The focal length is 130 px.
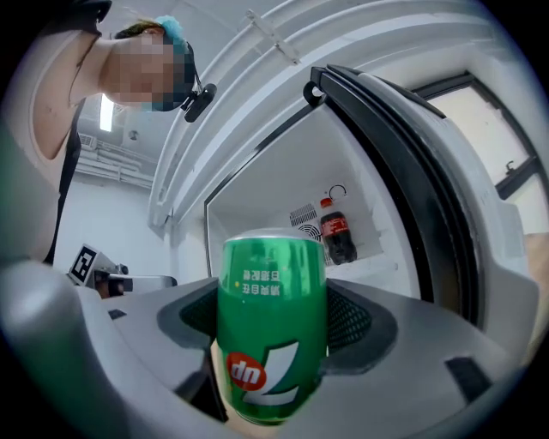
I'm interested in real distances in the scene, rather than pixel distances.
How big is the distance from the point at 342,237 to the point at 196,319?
0.286m

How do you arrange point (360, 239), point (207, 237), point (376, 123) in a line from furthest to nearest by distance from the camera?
point (207, 237)
point (360, 239)
point (376, 123)

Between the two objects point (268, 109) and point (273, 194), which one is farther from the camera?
point (268, 109)

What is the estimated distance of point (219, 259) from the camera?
0.326 meters

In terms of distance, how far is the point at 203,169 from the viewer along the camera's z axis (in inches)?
48.10

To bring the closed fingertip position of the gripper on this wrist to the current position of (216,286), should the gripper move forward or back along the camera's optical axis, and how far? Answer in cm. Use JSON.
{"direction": "back", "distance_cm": 3.8}

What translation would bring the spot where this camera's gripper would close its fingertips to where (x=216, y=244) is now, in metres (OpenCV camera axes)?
(-0.155, 0.022, 0.230)

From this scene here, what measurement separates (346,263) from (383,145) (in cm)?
23.6

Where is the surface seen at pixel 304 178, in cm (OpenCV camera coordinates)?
(7.7, -10.0, 32.1)

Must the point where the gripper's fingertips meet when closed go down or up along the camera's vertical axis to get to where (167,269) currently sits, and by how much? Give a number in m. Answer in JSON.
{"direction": "down", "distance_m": 0.789}

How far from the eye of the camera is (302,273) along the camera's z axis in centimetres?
6.0

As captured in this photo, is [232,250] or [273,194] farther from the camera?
[273,194]

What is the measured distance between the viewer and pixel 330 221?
11.00 inches

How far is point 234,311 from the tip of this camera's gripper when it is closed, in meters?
0.054

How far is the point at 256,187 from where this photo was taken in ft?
1.045

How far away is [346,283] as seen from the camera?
0.065 metres

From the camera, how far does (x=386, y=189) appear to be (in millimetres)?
101

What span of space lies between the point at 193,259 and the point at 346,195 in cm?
188.0

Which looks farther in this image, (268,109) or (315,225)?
(268,109)

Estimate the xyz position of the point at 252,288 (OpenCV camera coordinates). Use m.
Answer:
(-0.010, 0.033, 0.055)

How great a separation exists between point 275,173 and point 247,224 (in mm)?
221

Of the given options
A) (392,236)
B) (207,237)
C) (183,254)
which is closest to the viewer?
(392,236)

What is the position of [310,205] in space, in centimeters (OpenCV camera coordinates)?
(10.5, -3.7, 37.8)

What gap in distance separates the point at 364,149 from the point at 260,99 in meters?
1.005

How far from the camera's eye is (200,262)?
158.2 centimetres

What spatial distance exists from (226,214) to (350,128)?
1.224 ft

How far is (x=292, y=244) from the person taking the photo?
0.062m
